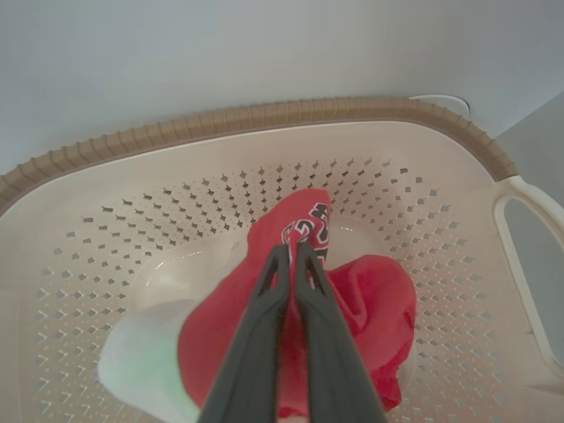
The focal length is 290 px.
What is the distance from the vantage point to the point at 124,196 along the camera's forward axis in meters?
0.176

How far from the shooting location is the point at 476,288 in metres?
0.152

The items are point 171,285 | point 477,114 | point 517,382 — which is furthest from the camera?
point 171,285

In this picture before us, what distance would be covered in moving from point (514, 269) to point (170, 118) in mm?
179

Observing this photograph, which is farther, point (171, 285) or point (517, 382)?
point (171, 285)

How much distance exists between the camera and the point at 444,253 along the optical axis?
0.167 meters

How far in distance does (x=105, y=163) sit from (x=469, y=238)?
0.644 ft

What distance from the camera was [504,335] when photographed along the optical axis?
13.9 centimetres

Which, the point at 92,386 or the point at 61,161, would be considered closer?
the point at 61,161

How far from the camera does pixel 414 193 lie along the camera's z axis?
0.548 feet

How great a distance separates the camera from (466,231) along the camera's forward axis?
0.150m

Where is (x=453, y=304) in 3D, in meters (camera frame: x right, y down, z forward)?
(0.103, 0.056, 0.168)

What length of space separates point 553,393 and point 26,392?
290 mm

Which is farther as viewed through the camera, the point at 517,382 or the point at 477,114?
the point at 477,114

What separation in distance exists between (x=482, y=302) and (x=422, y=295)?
4.3cm

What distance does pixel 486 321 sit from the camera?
149 mm

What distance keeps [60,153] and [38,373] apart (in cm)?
15.5

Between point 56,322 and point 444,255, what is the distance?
26.7cm

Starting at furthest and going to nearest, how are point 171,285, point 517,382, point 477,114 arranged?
point 171,285 > point 477,114 > point 517,382

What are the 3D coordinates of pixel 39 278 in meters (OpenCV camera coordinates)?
(-0.161, 0.045, 0.190)

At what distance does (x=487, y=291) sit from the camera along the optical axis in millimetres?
146

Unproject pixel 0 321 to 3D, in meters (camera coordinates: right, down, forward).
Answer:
(-0.169, 0.066, 0.169)

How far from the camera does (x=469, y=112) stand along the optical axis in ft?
0.566
